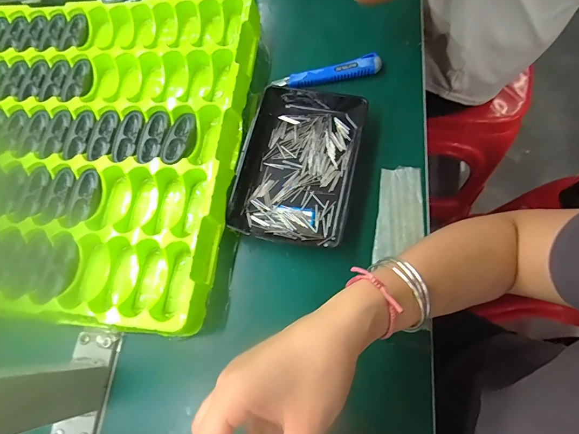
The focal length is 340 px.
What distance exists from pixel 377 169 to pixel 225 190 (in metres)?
0.168

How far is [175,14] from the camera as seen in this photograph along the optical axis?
0.431m

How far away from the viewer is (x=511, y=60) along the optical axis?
0.513 metres

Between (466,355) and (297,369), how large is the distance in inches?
11.91

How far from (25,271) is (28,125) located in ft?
0.613

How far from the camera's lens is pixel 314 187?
38.2 centimetres

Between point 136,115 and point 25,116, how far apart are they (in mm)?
149

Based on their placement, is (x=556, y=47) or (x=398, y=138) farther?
(x=556, y=47)

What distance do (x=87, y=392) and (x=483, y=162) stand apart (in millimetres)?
831

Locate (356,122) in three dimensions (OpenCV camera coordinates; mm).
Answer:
(77, -109, 398)

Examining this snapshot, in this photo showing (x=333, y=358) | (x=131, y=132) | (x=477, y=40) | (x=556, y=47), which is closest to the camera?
(x=333, y=358)

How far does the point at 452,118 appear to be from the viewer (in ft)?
2.386

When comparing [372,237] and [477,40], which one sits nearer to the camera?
[372,237]

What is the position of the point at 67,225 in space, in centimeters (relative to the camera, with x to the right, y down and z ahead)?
(-22.6, 0.9, 34.8)

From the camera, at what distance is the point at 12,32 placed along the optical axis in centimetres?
46.6

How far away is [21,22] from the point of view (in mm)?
469

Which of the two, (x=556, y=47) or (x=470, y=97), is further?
(x=556, y=47)

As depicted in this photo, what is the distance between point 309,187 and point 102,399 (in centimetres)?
29.5

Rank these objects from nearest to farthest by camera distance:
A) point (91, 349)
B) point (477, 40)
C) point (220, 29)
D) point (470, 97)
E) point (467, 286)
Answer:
point (467, 286)
point (91, 349)
point (220, 29)
point (477, 40)
point (470, 97)

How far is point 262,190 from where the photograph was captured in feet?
1.263

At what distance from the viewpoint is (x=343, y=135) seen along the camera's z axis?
39.9cm

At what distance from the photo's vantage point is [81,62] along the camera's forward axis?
0.432 m

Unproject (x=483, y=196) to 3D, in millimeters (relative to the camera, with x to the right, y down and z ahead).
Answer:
(595, -62, 1069)
